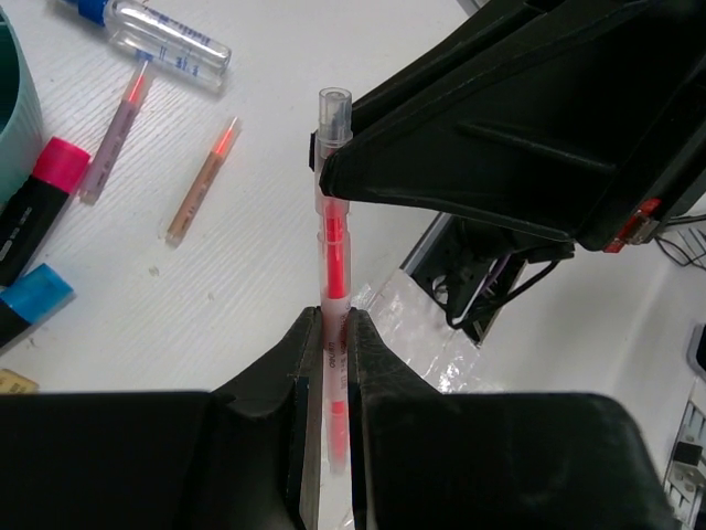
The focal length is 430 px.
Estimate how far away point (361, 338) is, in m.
0.11
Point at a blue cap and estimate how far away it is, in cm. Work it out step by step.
Pixel: (35, 295)
Edge pixels: (23, 277), (49, 311)
Span in the image = sqrt((49 - 23)^2 + (311 - 277)^2) = 43 px
Physical span ≈ 2.7 cm
Depth = focal length * physical span / span in the image = 430 * 2.7 / 43 = 27.0 cm
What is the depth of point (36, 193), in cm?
28.3
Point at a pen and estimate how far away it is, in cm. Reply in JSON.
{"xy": [222, 148], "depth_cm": 35.4}
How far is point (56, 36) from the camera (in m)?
0.31
